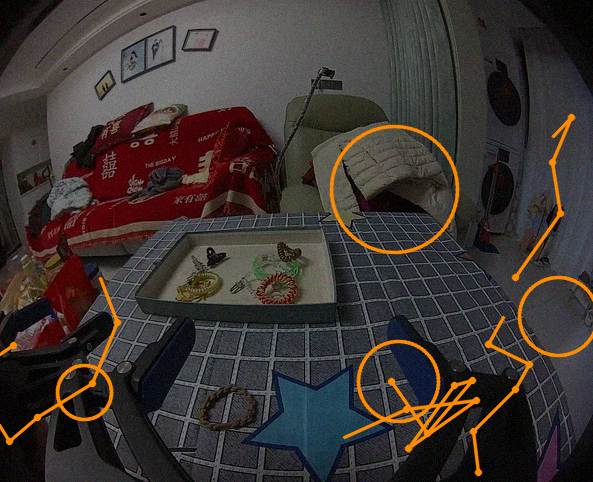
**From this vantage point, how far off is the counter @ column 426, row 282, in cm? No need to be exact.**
33 centimeters

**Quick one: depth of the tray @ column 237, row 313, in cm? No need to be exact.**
27 centimeters

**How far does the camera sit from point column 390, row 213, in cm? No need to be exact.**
57 centimeters

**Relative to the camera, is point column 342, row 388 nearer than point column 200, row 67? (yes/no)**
yes

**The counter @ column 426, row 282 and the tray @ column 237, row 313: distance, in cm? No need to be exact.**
30 centimeters

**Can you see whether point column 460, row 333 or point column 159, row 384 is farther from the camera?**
point column 460, row 333

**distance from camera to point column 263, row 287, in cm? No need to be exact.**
32 centimeters

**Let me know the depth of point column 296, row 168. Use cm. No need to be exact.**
120 centimeters

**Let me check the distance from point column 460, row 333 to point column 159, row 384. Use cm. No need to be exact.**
33 centimeters

